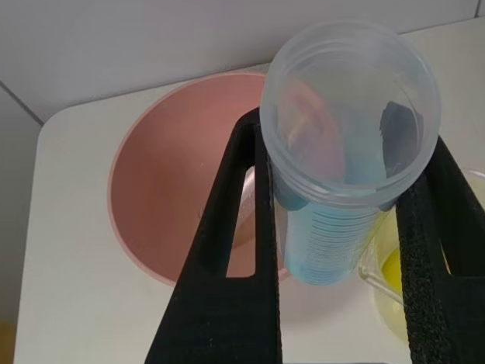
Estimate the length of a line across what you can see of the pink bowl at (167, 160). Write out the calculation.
True size: about 12.9 cm
Edges: (128, 255), (212, 76)
Size in the image = sqrt((212 - 128)^2 + (255 - 76)^2) = 198 px
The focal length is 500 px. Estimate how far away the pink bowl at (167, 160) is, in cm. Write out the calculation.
Depth = focal length * true size / size in the image = 500 * 12.9 / 198 = 32.6 cm
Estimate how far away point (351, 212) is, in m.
0.10
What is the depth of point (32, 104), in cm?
43.7
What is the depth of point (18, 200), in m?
0.58
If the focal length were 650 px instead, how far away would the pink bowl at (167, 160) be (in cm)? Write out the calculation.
Depth = focal length * true size / size in the image = 650 * 12.9 / 198 = 42.3 cm
